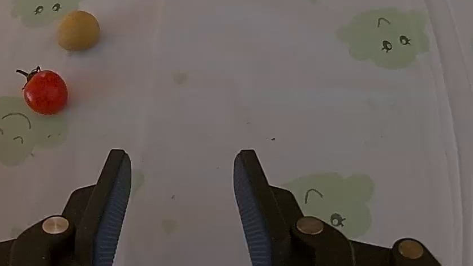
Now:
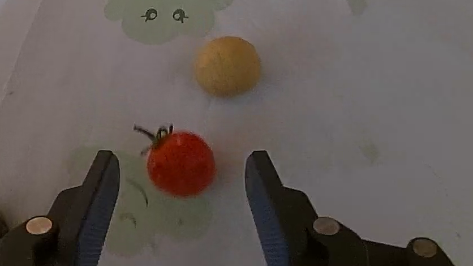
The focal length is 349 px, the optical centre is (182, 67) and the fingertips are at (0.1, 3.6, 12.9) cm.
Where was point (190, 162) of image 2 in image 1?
[50, 90]
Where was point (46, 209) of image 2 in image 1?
out of view
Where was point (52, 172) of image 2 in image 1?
out of view
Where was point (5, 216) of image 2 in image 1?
out of view
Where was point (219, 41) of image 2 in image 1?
[68, 15]
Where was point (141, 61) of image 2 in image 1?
[30, 39]
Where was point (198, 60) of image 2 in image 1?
[58, 29]
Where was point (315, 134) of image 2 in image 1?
[137, 70]
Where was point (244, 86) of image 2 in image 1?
[85, 41]
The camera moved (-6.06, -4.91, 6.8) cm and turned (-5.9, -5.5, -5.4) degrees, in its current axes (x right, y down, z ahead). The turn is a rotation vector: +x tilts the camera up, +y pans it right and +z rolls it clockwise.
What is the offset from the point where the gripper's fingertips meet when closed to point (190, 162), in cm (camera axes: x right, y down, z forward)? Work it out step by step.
Same point in image 1: (50, 90)
Lens distortion: small
Corrected for the turn = (50, 90) rotated by (5.9, 5.5, 5.4) degrees = (87, 43)
Parallax in y = 43 - 162 = -119 px
Pixels from centre = 43 - 67 = -24 px
Depth = (focal length * move down - pixels from centre * move ahead) / parallax = (349 * (-4.91) - (-24) * 6.8) / (-119) = (-1713.59 - (-163.2)) / (-119) = -1550.39 / (-119) = 13.0 cm
Right of the camera = (x - centre x) * depth / focal length = (190 - 182) * 13.0 / 349 = 0.3 cm
Down from the camera = (y - centre y) * depth / focal length = (162 - 67) * 13.0 / 349 = 3.5 cm
Offset = (right, down, depth) - fingertips = (0.3, 3.5, 13.0) - (0.1, 3.6, 12.9) = (0.2, -0.1, 0.1) cm
Between the fingers? yes
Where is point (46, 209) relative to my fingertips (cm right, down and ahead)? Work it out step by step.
Same point in image 1: out of view, so can't triangulate
Estimated depth ~ 14.3 cm
Right of the camera ~ -6.3 cm
Down from the camera ~ 6.5 cm
Offset = (right, down, depth) - fingertips = (-6.3, 6.5, 14.3) - (0.1, 3.6, 12.9) = (-6.4, 2.9, 1.4) cm
Between the fingers? no
